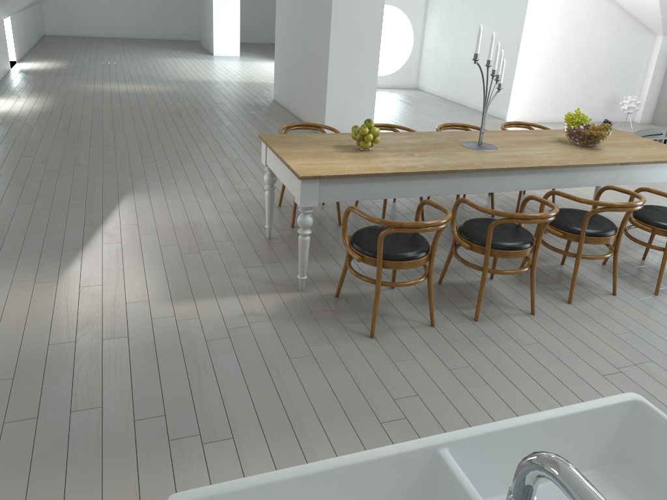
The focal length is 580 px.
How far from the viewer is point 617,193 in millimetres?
6208

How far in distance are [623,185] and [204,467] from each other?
580 centimetres

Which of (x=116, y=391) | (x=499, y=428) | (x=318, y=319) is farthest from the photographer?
(x=318, y=319)

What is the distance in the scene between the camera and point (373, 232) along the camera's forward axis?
342 centimetres

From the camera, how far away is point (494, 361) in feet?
10.3

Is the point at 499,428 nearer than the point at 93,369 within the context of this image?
Yes

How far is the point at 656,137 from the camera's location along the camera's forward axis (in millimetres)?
10044

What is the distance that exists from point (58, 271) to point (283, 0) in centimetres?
659

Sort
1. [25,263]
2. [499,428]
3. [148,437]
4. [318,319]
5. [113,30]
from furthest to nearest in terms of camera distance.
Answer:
1. [113,30]
2. [25,263]
3. [318,319]
4. [148,437]
5. [499,428]

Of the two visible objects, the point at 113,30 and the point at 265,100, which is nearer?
the point at 265,100

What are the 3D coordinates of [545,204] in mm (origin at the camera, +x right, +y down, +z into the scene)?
(1289, -174, 3511)

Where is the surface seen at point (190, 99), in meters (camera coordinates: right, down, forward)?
(-2.35, -2.19, 9.49)

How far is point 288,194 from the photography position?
5.45 meters

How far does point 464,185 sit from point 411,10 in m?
8.89

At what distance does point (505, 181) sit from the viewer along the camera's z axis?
12.8 ft

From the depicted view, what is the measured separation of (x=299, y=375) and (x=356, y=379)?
0.94ft

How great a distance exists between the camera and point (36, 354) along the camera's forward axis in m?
2.92

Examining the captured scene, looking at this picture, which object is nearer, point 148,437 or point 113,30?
point 148,437

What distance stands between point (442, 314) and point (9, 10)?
9178 mm

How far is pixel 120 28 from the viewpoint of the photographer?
59.1ft

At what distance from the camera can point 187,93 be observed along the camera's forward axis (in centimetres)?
997

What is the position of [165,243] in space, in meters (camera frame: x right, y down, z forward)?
(-1.23, 0.08, 4.25)

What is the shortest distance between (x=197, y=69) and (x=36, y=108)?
5.07 meters
